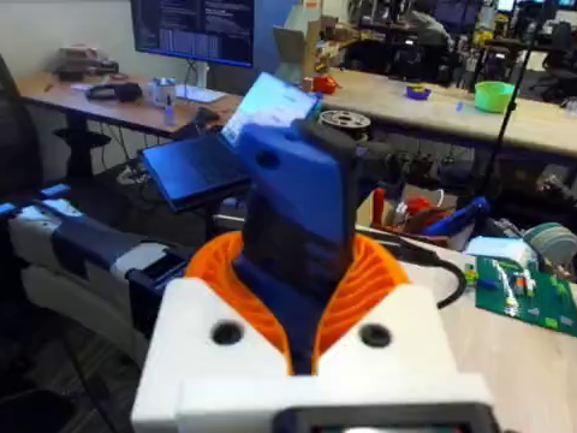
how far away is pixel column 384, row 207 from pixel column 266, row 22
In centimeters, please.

~159.5 cm

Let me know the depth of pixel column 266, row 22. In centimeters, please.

~232.8 cm

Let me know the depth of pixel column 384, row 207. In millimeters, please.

~1151 mm

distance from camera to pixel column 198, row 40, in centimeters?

~187.3 cm

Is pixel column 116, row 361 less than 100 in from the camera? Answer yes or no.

yes

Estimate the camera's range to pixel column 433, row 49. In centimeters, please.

~369.9 cm

